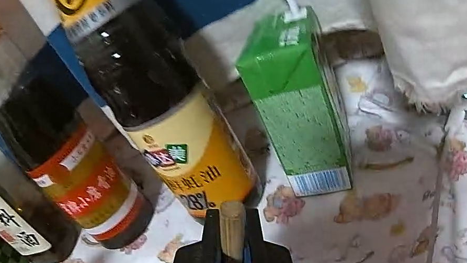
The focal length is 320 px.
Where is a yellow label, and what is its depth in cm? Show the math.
Position in the image: (197, 156)
Edges: (162, 179), (232, 132)
Size in the image = sqrt((232 - 162)^2 + (179 - 132)^2) = 84 px
Actual size ≈ 5.3 cm
Distance = focal length * actual size / size in the image = 320 * 5.3 / 84 = 20.2 cm
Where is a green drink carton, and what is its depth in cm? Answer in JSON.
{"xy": [284, 71], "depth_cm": 15.7}
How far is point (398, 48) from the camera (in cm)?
11.6
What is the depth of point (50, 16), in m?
0.167
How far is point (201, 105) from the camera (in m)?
0.180
